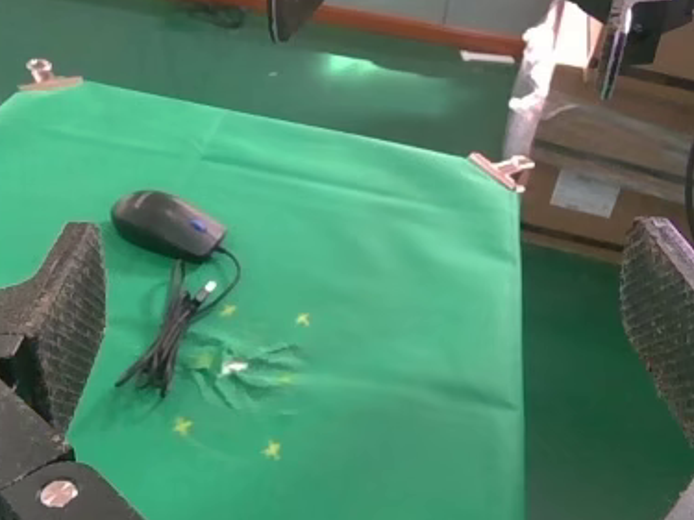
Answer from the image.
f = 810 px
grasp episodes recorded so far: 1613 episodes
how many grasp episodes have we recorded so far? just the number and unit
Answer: 1613 episodes
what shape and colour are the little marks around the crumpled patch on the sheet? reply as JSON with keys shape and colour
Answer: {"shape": "cross", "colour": "yellow"}
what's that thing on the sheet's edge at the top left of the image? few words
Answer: a metal clip
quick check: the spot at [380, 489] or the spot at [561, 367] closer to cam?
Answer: spot at [380, 489]
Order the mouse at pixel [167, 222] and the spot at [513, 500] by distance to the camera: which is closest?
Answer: spot at [513, 500]
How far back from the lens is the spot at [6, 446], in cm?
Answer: 9.4
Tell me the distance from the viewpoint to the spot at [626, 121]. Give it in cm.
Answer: 173.8
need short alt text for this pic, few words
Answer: Black wired mouse on green cloth
